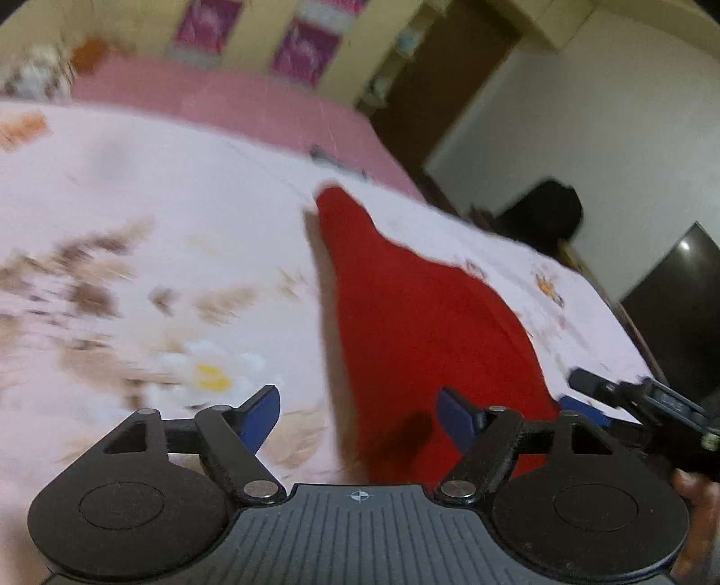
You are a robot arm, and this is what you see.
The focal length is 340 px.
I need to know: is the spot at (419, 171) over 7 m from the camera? no
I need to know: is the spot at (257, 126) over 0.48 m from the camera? yes
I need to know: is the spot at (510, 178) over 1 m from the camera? yes
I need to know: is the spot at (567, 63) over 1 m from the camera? yes
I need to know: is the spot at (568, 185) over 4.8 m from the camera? no
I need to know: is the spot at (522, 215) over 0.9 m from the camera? yes
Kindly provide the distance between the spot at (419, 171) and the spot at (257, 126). 2.75 m
